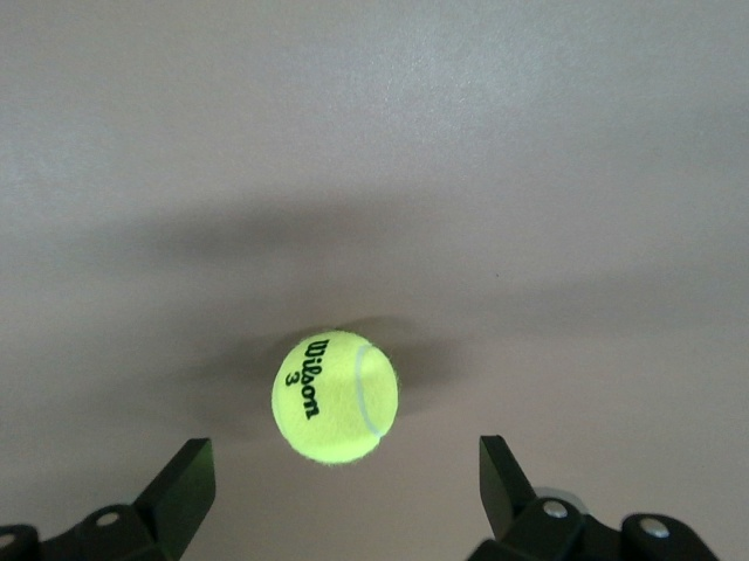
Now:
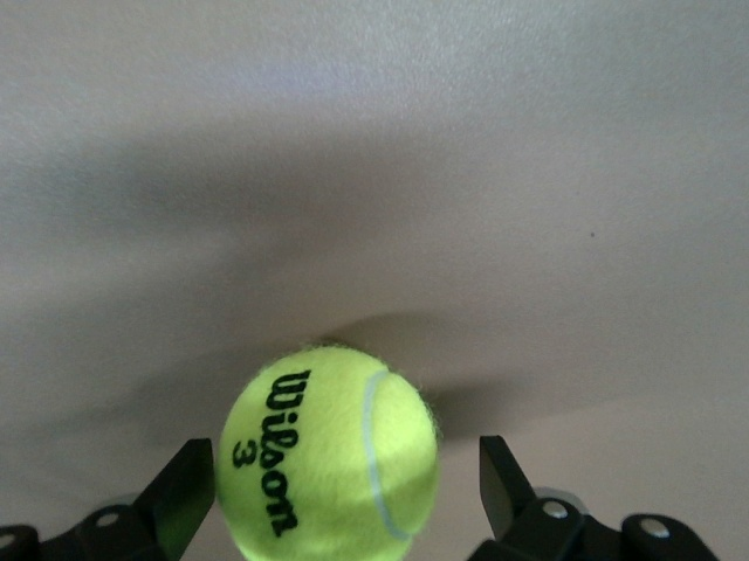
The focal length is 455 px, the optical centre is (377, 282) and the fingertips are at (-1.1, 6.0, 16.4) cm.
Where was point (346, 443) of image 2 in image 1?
[346, 374]
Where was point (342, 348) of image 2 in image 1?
[347, 332]
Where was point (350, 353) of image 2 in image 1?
[351, 334]
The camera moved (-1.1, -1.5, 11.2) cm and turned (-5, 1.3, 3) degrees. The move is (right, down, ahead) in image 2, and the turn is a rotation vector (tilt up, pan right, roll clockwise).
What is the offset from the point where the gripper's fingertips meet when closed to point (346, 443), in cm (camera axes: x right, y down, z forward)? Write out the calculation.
In image 1: (346, 374)
Lens distortion: small
With the camera's turn undone = (346, 374) rotated by (5, -1.3, -3) degrees = (340, 335)
Parallax in y = 335 − 443 = -108 px
Pixels from centre = 335 − 282 = 53 px
Depth = (focal length × move down − pixels from centre × move ahead) ÷ parallax = (455 × (-1.5) − 53 × 11.2) ÷ (-108) = (-682.5 − 593.6) ÷ (-108) = -1276.1 ÷ (-108) = 11.8 cm
Right of the camera = (x − centre x) × depth ÷ focal length = (346 − 377) × 11.8 ÷ 455 = -0.8 cm
Down from the camera = (y − centre y) × depth ÷ focal length = (443 − 282) × 11.8 ÷ 455 = 4.2 cm
Offset = (right, down, depth) − fingertips = (-0.8, 4.2, 11.8) − (-1.1, 6.0, 16.4) = (0.3, -1.8, -4.6) cm
Would closing now pinch that exact spot? no
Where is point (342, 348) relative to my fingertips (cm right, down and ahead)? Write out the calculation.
In image 1: (347, 332)
Lens distortion: small
With the camera's turn undone = (347, 332) rotated by (5, -1.3, -3) degrees = (338, 294)
Parallax in y = 294 − 348 = -54 px
Pixels from centre = 294 − 282 = 12 px
Depth = (focal length × move down − pixels from centre × move ahead) ÷ parallax = (455 × (-1.5) − 12 × 11.2) ÷ (-54) = (-682.5 − 134.4) ÷ (-54) = -816.9 ÷ (-54) = 15.1 cm
Right of the camera = (x − centre x) × depth ÷ focal length = (342 − 377) × 15.1 ÷ 455 = -1.2 cm
Down from the camera = (y − centre y) × depth ÷ focal length = (348 − 282) × 15.1 ÷ 455 = 2.2 cm
Offset = (right, down, depth) − fingertips = (-1.2, 2.2, 15.1) − (-1.1, 6.0, 16.4) = (-0.1, -3.8, -1.3) cm
Would closing now pinch that exact spot? no
